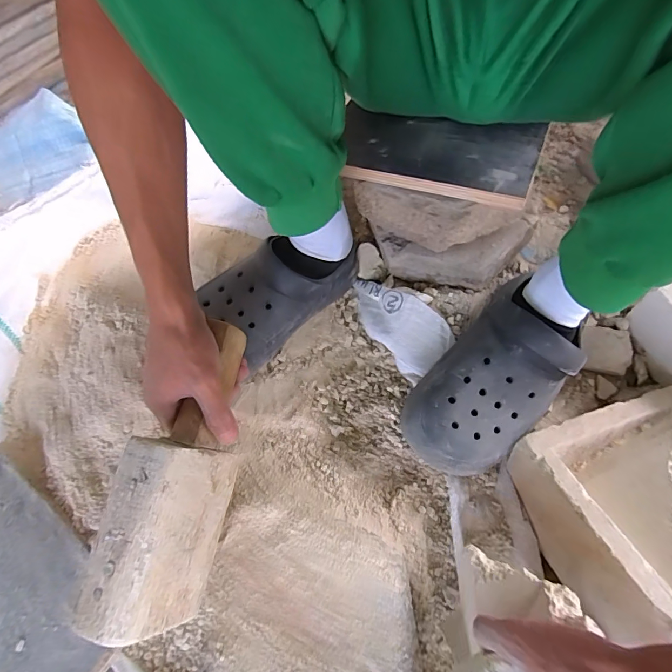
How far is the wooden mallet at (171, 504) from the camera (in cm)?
35.0
